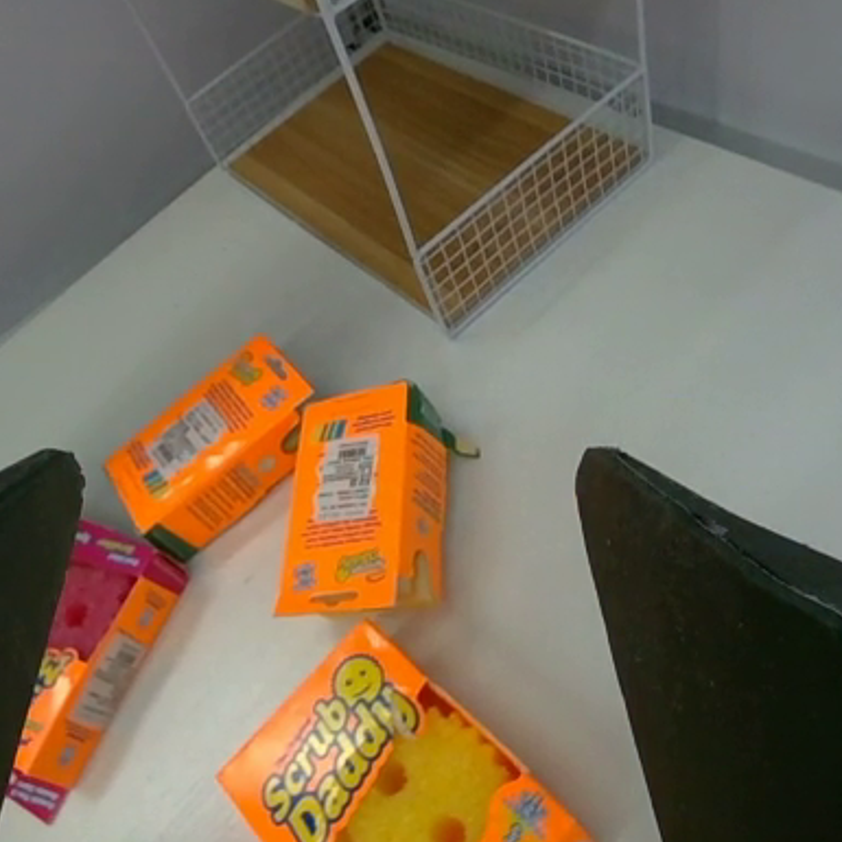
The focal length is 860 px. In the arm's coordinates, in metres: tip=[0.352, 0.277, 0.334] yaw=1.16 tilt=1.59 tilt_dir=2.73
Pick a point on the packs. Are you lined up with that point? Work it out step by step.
Packs: pixel (211, 438)
Spot straight below the gripper: (538, 825)
Offset right in the picture: about -0.163 m
Offset up in the picture: about 0.218 m
Picture right, in the arm's axes = (cos(yaw), sin(yaw)) = (cos(1.16), sin(1.16)) = (0.399, 0.917)
Picture up, in the arm's axes = (-sin(yaw), cos(yaw)) = (-0.917, 0.399)
Move = offset right * picture right + offset up * picture up = -0.163 * (0.399, 0.917) + 0.218 * (-0.917, 0.399) = (-0.265, -0.062) m
Goal = tip + move = (0.352, 0.277) + (-0.265, -0.062) = (0.087, 0.215) m
Length of the move = sqrt((-0.265)^2 + (-0.062)^2) = 0.272 m
Lined up (within 0.02 m)? 0.272 >= 0.02, so no
